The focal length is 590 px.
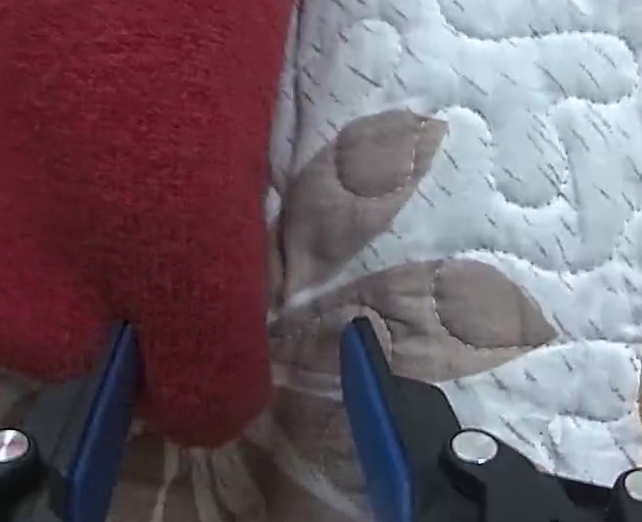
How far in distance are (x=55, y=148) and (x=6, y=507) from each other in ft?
0.27

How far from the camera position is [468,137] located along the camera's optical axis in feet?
0.39

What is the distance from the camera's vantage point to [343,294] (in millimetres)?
127

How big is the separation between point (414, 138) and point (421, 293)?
0.03 meters

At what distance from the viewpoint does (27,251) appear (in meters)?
0.13

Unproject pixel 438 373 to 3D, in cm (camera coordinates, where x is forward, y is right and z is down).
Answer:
(11.9, 2.4, 2.3)

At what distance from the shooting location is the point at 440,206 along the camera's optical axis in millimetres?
121

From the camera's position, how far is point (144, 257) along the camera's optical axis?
0.378 feet

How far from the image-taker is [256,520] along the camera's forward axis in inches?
5.15

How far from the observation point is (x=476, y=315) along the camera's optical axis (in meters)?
0.12

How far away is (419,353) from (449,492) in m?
0.04

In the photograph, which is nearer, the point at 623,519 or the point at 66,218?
the point at 623,519

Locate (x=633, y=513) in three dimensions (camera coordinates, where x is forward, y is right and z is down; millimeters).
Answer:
(68, 44, 35)

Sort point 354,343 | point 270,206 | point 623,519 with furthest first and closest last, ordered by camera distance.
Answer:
point 270,206 > point 354,343 > point 623,519

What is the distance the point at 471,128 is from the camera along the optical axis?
12.0 cm

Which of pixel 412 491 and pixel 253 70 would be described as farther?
pixel 253 70

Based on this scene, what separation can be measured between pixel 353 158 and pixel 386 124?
0.034ft
